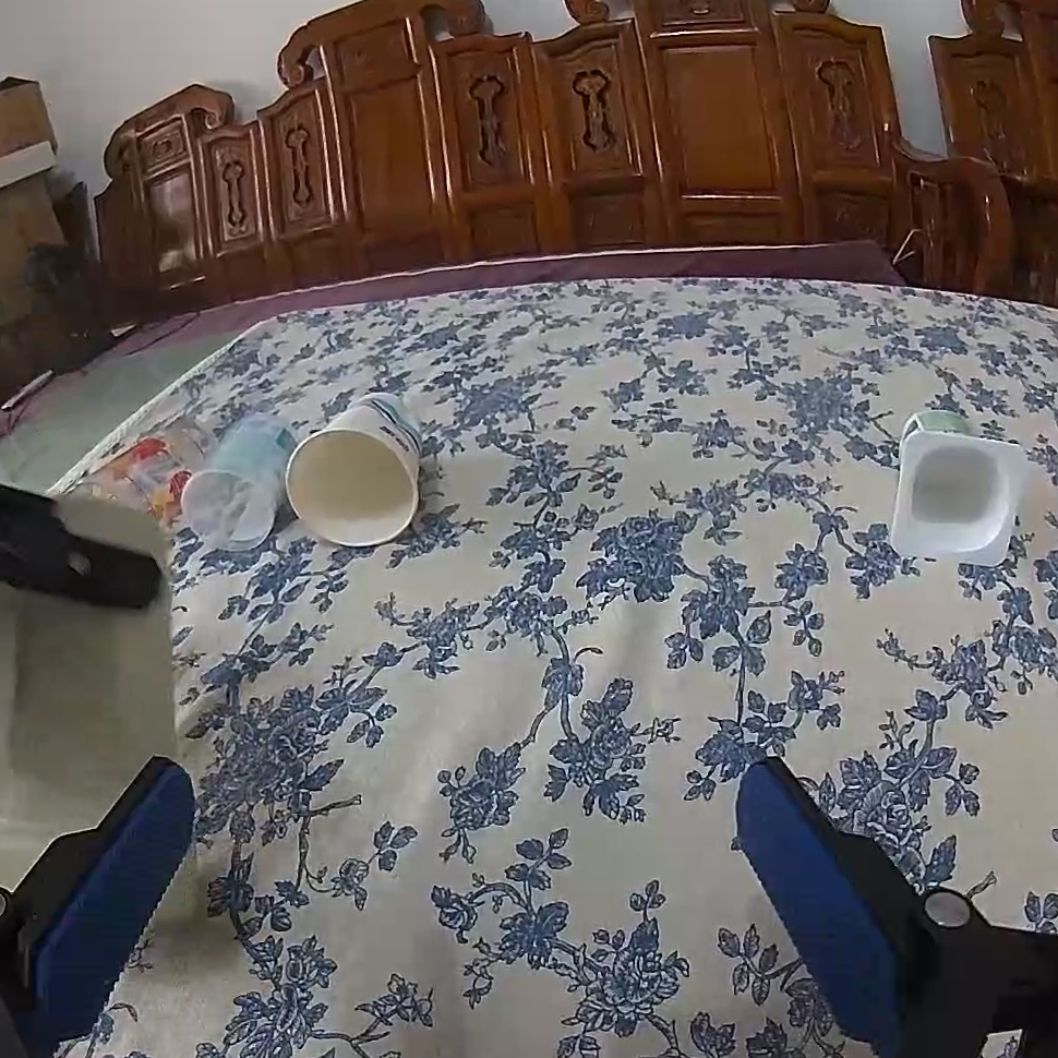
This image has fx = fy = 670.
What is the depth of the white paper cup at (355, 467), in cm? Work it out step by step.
True span: about 6.9 cm
Edge pixels: (325, 427), (404, 530)
Span in pixels = sqrt((404 - 325)^2 + (530 - 427)^2) = 130 px
Depth = focal length * true span / span in pixels = 670 * 6.9 / 130 = 35.6 cm
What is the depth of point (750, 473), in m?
0.34
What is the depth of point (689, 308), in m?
0.55
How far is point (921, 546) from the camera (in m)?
0.26
